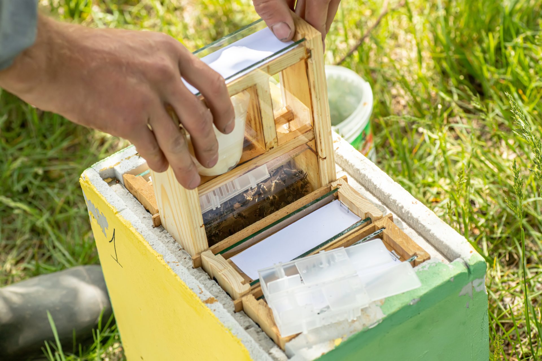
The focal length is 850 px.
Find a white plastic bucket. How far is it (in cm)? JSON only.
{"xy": [351, 108], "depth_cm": 116.6}
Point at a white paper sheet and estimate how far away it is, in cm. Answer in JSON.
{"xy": [295, 239], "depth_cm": 72.5}
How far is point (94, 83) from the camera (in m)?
0.576
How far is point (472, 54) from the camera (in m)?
1.197
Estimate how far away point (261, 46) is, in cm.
67.8
